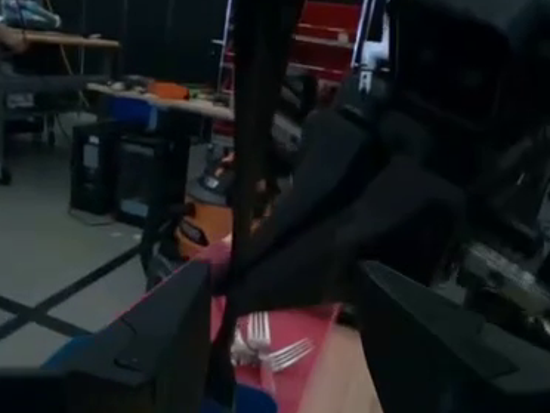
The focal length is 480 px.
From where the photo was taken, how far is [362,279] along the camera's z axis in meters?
0.103

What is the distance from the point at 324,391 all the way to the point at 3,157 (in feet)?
10.964

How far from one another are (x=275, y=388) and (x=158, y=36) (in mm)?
4081

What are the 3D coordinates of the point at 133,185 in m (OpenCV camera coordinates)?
(-0.844, -0.124, 2.815)

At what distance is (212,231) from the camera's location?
229.4 centimetres

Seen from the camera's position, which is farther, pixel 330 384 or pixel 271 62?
pixel 330 384

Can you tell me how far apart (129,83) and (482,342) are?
3.254 m

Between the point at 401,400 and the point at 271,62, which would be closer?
the point at 401,400

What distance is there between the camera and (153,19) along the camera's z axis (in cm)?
406.8

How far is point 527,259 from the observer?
17.1 centimetres

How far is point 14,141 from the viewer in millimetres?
3928

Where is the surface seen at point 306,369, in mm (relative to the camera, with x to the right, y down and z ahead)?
(33, 175, 519)

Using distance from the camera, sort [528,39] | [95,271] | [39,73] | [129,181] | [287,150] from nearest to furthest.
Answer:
[528,39] → [287,150] → [95,271] → [129,181] → [39,73]

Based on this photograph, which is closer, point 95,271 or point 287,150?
point 287,150

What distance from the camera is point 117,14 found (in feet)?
13.440

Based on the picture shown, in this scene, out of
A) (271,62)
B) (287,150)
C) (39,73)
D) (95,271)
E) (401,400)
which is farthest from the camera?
(39,73)

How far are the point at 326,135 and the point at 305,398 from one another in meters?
0.361

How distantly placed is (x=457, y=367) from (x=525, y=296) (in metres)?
0.118

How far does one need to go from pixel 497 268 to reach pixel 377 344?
0.317 ft

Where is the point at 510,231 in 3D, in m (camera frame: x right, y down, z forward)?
(0.083, 0.009, 0.172)

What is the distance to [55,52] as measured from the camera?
3691 mm

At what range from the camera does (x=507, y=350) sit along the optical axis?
68 millimetres

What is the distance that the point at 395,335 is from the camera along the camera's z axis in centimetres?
8.6
